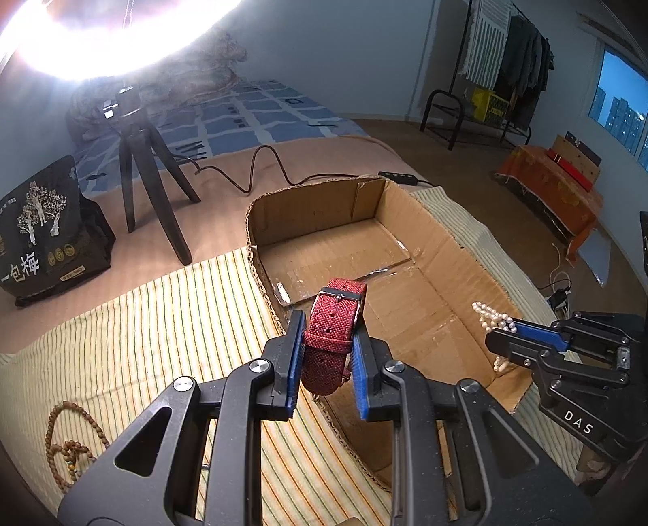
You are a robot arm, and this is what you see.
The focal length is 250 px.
can see the red fabric-strap watch ... Yep.
pearls position in the image ... 492,317
open cardboard box in view ... Yep.
